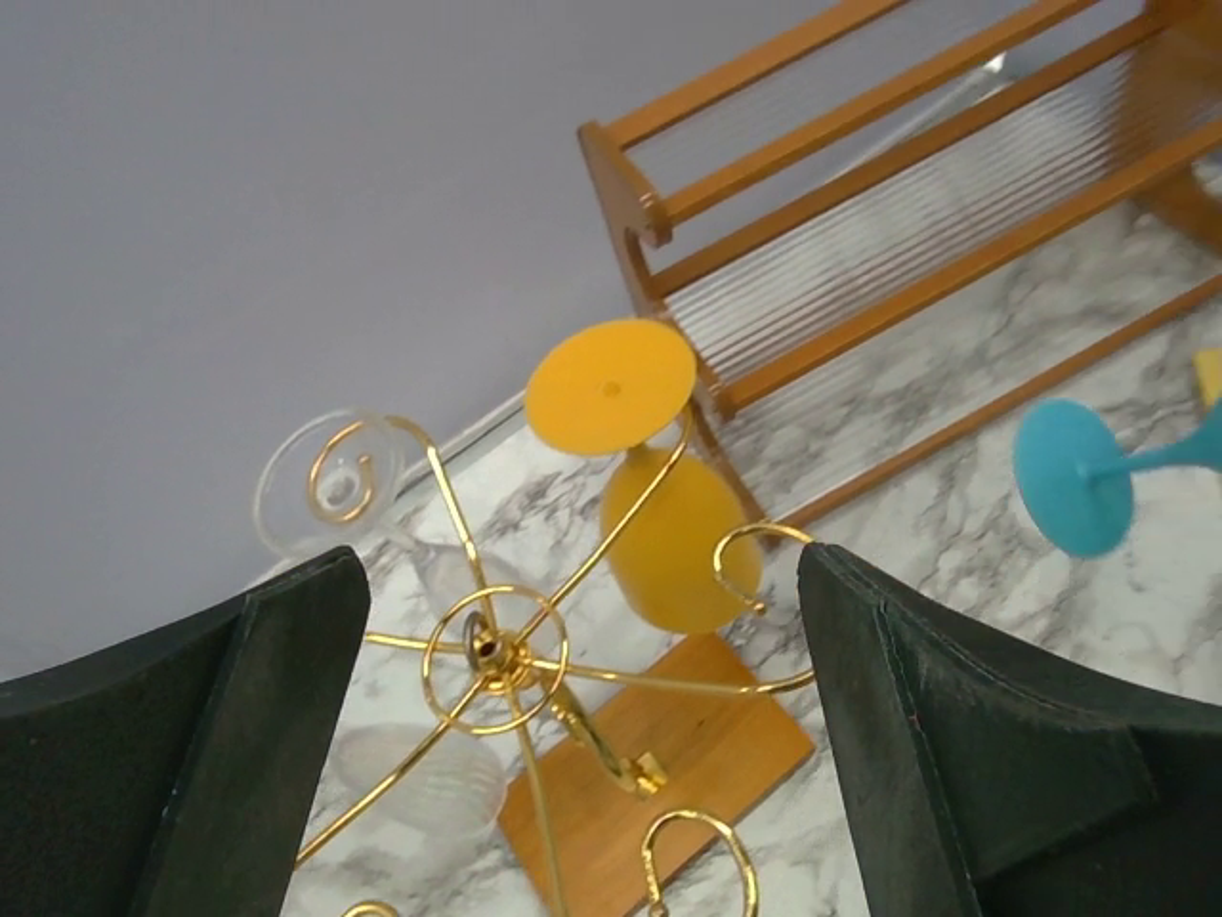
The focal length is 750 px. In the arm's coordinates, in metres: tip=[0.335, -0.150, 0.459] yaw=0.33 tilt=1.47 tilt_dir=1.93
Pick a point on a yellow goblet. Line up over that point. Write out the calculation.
Yellow goblet: at (617, 383)
Where the gripper would land: (754, 851)
Offset right in the picture ≈ -0.017 m
Offset up in the picture ≈ 0.141 m
Picture right, in the arm's axes = (cos(yaw), sin(yaw)) = (cos(0.33), sin(0.33)) = (0.946, 0.324)
Picture up, in the arm's axes = (-sin(yaw), cos(yaw)) = (-0.324, 0.946)
Move = offset right × picture right + offset up × picture up = -0.017 × (0.946, 0.324) + 0.141 × (-0.324, 0.946) = (-0.062, 0.128) m
Goal = tip + move = (0.335, -0.150) + (-0.062, 0.128) = (0.273, -0.022) m
Distance to move = √((-0.062)² + 0.128²) = 0.142 m
Already lined up (within 0.02 m)? 0.142 ≥ 0.02, so no
